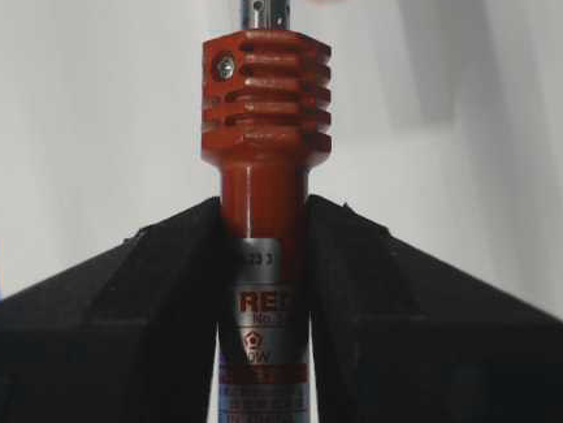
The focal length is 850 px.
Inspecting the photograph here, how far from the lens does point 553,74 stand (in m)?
0.24

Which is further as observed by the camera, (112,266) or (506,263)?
(506,263)

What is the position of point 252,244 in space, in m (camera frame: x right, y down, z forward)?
(-0.005, 0.006, 0.145)

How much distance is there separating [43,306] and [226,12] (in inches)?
6.46

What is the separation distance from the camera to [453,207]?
247 mm

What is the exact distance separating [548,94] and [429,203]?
1.80 inches

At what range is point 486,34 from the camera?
240 millimetres

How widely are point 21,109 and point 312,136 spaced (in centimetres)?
12.5

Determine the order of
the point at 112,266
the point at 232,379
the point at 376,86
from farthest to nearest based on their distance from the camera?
the point at 376,86 → the point at 232,379 → the point at 112,266

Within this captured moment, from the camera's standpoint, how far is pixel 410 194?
0.25 meters

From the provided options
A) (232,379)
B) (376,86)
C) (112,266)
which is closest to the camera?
(112,266)

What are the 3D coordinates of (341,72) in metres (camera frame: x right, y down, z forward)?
(0.016, -0.038, 0.229)

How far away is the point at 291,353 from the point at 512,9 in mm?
140

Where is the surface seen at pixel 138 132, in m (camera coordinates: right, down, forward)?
(-0.041, -0.023, 0.243)

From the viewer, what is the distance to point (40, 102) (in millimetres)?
243

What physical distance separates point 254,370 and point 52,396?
7.2 centimetres

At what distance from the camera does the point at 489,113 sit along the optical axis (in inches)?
9.57

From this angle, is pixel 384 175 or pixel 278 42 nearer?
pixel 278 42

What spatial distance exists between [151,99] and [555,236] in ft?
0.41

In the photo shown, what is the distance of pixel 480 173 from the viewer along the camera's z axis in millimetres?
246

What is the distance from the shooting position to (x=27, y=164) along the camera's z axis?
0.806 ft

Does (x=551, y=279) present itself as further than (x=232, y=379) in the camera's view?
Yes

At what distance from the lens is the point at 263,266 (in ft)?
0.47
